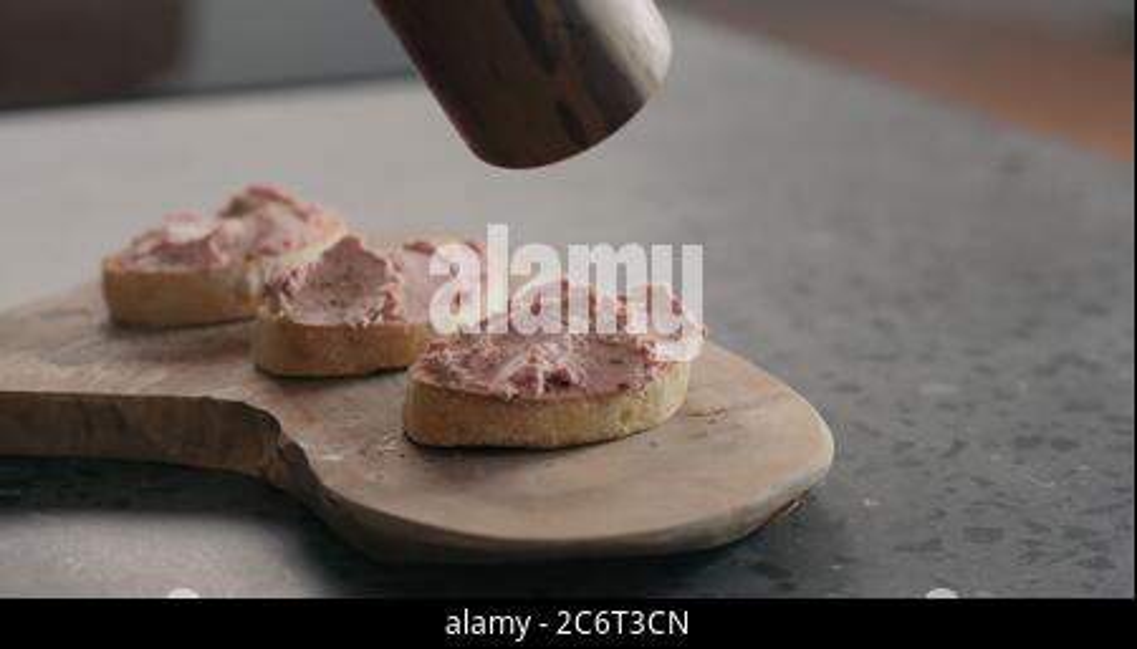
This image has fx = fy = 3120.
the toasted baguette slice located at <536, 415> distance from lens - 80.3 cm
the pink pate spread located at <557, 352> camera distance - 82.1 cm
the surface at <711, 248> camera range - 107.2 cm
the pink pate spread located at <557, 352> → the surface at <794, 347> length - 15.6 cm
